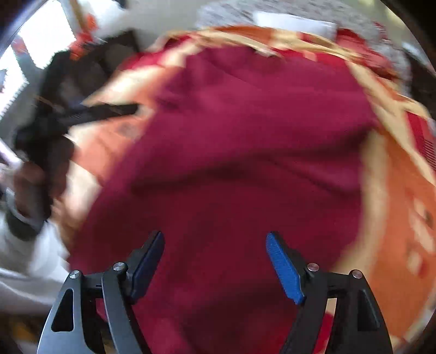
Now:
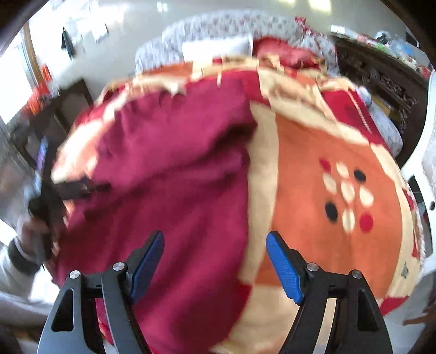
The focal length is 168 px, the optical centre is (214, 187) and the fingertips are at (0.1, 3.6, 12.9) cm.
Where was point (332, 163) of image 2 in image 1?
[414, 197]
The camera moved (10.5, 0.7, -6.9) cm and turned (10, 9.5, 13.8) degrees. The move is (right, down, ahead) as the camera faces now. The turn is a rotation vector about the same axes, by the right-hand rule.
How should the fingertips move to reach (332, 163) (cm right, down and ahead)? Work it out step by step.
Match in image 1: (414, 197)
Lens distortion: too large to triangulate
Depth by eye ≈ 24.6 cm
Right of the camera ≈ 21.2 cm
Down from the camera ≈ -4.4 cm
Offset = (right, down, depth) - fingertips = (21.2, -4.4, 24.6) - (0.1, 3.6, 12.9) = (21.1, -8.0, 11.7) cm
Between the fingers? no
